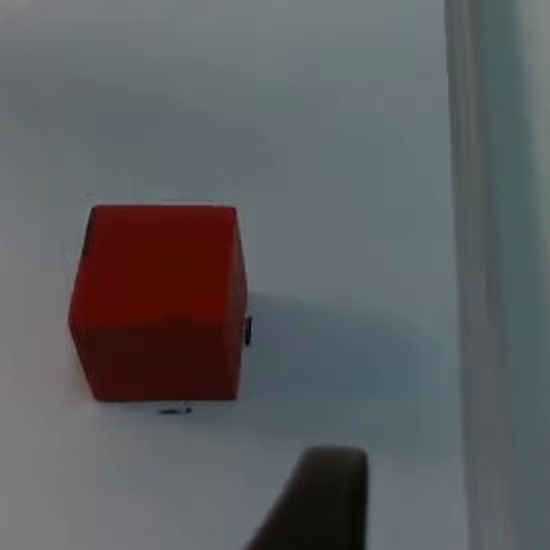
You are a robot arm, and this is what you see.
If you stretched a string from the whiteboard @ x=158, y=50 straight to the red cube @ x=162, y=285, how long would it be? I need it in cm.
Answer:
18.1 cm.
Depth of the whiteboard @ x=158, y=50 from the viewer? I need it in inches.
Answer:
21.4 in.
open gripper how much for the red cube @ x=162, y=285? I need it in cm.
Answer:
5.7 cm.
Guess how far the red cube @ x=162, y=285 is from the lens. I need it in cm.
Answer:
39.3 cm.
